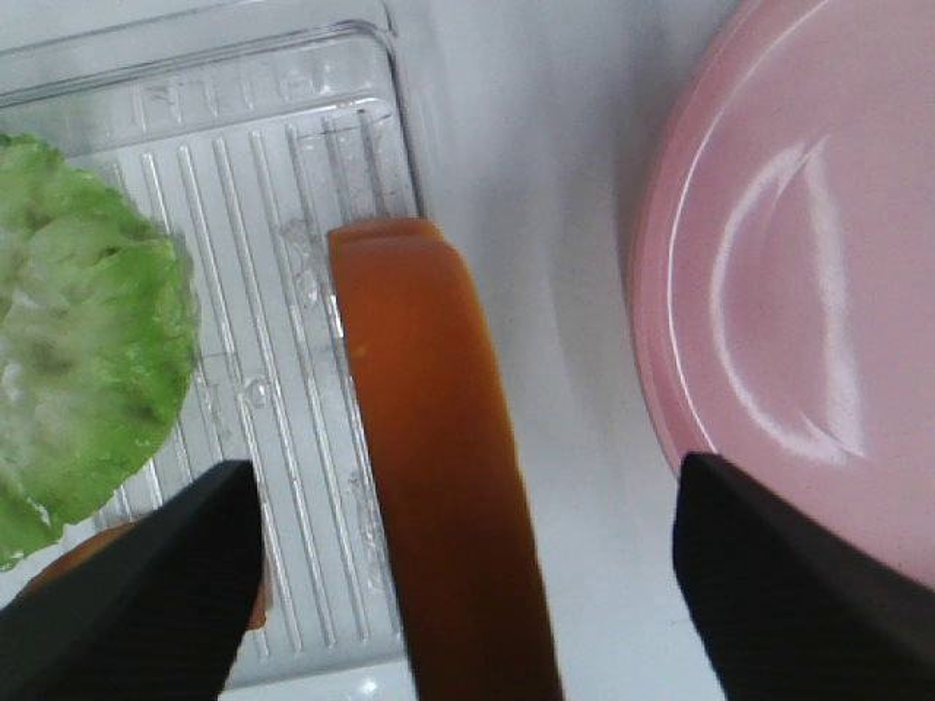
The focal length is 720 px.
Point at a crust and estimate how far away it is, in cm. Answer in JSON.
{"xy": [439, 438], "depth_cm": 8.7}
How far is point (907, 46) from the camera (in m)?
0.201
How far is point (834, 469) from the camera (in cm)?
21.5
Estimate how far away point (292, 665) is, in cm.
23.2
